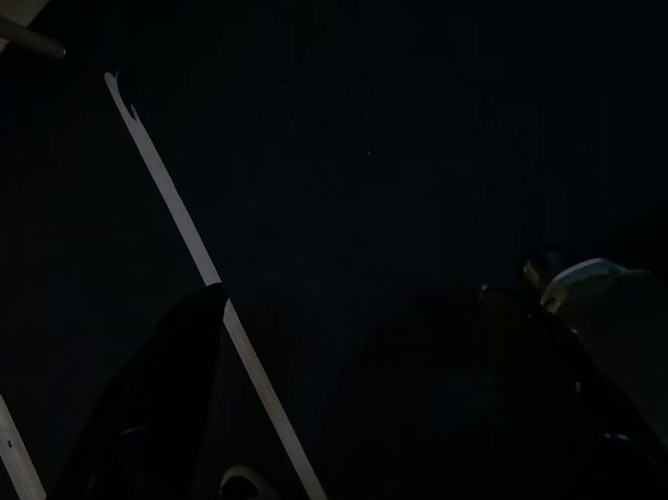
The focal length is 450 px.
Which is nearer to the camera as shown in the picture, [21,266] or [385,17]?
[385,17]

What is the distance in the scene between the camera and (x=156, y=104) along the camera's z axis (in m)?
0.711

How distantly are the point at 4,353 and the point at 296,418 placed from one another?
0.631 m

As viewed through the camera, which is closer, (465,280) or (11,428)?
(465,280)

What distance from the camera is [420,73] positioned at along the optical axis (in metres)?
0.599

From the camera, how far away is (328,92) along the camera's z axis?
0.633 m

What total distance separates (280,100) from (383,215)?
8.94 inches

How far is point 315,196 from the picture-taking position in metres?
0.656

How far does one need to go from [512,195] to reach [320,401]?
0.414 meters

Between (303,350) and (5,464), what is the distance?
73.2 cm

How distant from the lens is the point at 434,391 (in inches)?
25.35

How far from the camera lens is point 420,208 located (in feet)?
2.033

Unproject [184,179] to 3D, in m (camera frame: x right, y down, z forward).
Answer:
(-0.240, -0.114, 0.710)

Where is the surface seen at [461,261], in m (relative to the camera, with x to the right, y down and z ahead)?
(0.176, 0.016, 0.613)

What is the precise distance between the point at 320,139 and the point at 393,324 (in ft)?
0.945

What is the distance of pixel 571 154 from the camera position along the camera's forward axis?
56.6 cm

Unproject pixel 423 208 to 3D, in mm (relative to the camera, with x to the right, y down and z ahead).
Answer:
(124, -58, 619)

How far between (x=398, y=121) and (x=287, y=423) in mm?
492

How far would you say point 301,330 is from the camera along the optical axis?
68.5cm

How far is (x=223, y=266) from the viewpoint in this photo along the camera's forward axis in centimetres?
71.1
